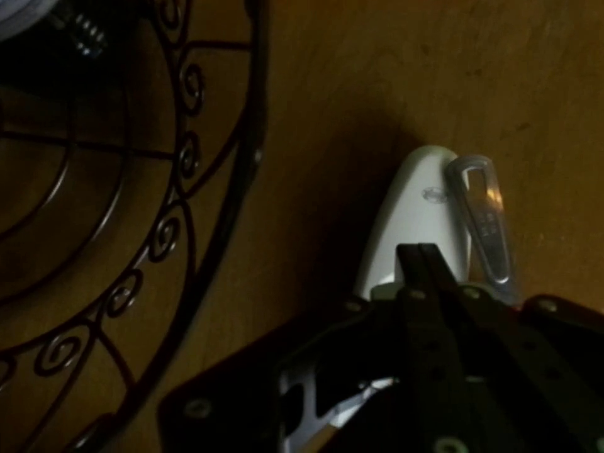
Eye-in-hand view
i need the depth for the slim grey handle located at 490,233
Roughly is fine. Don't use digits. Nineteen centimetres.
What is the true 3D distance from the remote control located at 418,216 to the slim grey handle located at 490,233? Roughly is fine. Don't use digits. Three centimetres.
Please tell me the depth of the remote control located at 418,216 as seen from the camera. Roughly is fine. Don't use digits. Twenty centimetres.
